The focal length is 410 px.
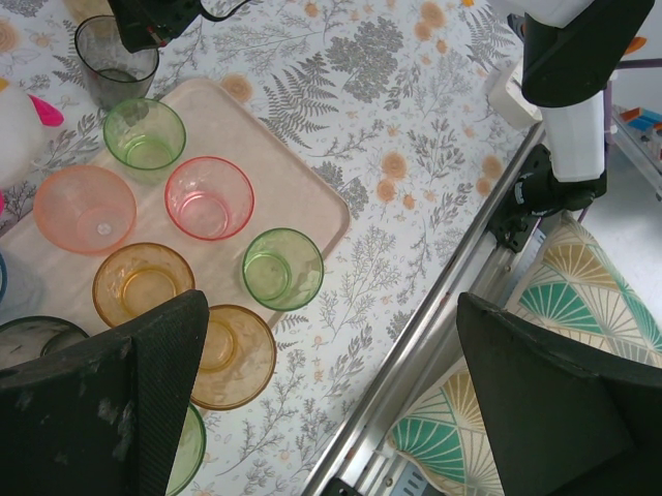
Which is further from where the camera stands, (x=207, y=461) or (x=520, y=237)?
(x=520, y=237)

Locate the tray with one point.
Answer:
[295, 192]

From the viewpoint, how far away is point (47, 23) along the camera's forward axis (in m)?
0.445

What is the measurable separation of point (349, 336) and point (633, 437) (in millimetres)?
462

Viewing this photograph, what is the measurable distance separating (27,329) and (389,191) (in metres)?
0.435

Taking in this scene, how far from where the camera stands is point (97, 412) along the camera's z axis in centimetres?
8.0

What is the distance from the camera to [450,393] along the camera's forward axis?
44.0 cm

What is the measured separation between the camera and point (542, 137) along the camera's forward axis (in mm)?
697

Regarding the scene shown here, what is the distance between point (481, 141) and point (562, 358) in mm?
628

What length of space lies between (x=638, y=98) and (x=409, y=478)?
78.1 cm

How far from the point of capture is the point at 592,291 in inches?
19.80

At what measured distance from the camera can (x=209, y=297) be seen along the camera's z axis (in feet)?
1.504

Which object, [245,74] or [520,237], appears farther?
[520,237]

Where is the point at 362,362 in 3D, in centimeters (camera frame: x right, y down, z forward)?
(4.5, 14.5, 51.6)

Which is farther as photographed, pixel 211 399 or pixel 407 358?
pixel 407 358

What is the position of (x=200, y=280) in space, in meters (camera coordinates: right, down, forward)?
(-0.143, 0.036, 0.457)

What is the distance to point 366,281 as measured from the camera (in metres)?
0.535

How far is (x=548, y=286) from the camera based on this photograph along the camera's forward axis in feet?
1.669
